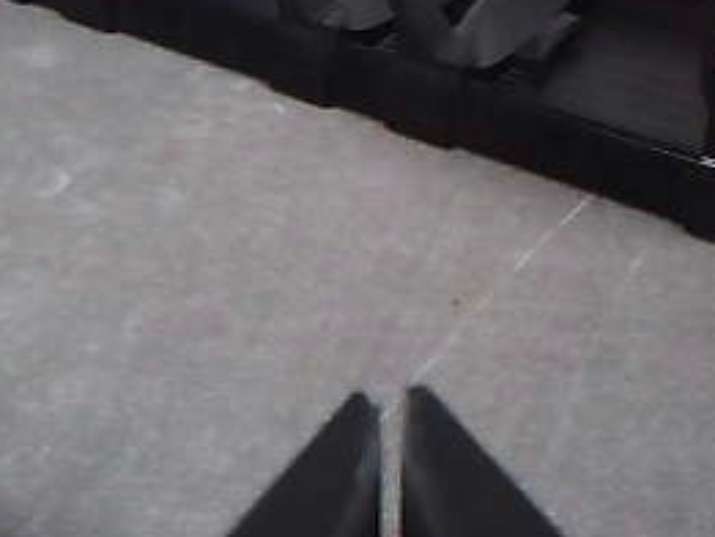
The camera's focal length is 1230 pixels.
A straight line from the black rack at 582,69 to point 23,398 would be 8.3 in long.
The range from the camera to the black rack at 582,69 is 15.9 in.
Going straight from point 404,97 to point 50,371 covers 5.4 in.
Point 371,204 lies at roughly 14.0 in from the camera.
